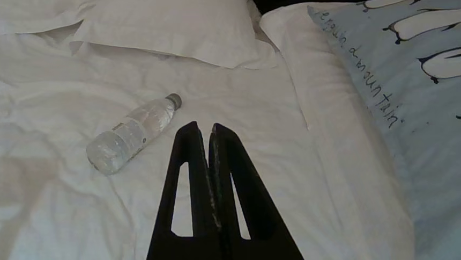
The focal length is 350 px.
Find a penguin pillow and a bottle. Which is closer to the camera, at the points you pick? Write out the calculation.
Penguin pillow: at (428, 46), depth: about 47.5 cm
Bottle: at (118, 143), depth: about 57.1 cm
Depths: 47.5 < 57.1
Closer: penguin pillow
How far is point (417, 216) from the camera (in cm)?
36.2
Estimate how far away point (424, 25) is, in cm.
50.5
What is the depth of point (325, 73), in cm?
66.6
